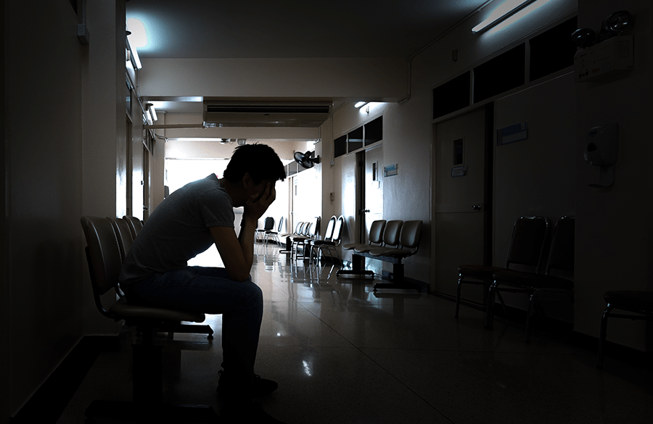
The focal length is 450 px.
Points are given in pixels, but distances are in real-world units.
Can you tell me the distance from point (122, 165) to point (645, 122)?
316 centimetres

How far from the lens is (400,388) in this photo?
6.97 ft

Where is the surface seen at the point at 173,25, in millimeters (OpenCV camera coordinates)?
(-1617, -1965, 4762)

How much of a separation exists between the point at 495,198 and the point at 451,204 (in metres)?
0.75

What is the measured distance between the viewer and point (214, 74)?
19.0ft

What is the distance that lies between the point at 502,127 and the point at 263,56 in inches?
125

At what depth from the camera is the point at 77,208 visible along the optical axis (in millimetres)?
2521

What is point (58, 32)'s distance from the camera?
85.0 inches

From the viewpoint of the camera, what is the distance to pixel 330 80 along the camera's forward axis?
5.86 metres

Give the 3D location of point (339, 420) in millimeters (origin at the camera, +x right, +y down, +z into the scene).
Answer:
(52, 815, 1762)

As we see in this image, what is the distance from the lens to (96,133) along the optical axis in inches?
106

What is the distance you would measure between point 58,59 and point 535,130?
3318 mm

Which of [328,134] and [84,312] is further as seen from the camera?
[328,134]

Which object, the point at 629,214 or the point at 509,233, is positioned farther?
the point at 509,233

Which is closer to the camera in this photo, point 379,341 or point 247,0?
point 379,341

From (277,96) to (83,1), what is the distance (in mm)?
3332

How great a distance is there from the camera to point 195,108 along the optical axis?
28.5ft

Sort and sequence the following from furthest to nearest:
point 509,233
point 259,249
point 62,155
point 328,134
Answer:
point 259,249, point 328,134, point 509,233, point 62,155

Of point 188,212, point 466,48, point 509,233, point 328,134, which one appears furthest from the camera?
point 328,134

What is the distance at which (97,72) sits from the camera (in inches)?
107

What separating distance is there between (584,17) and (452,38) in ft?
6.74

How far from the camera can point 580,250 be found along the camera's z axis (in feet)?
9.48

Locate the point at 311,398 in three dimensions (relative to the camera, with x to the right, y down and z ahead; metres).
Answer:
(-0.07, 0.82, 1.98)
